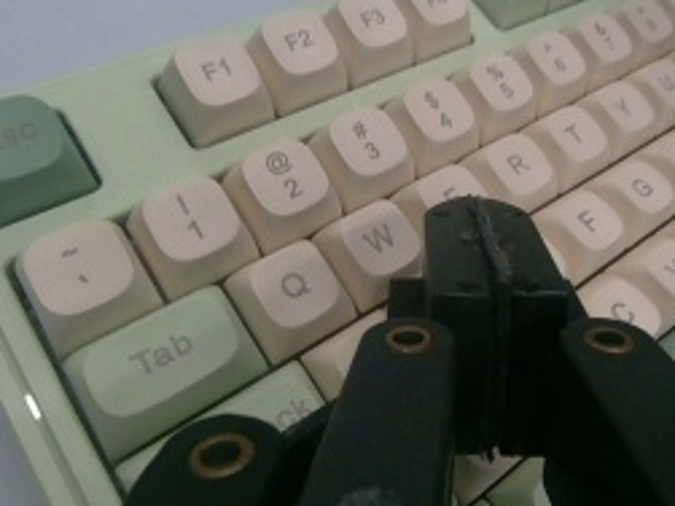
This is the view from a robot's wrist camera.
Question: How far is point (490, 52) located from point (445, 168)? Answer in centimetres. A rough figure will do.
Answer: 4 centimetres

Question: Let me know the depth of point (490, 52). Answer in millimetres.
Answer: 144 millimetres

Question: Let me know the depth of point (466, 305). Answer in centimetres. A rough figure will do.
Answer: 8 centimetres

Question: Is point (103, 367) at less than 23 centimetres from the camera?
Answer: yes

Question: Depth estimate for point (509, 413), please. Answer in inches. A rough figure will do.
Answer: 3 inches

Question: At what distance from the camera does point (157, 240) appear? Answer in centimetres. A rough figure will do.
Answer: 10 centimetres

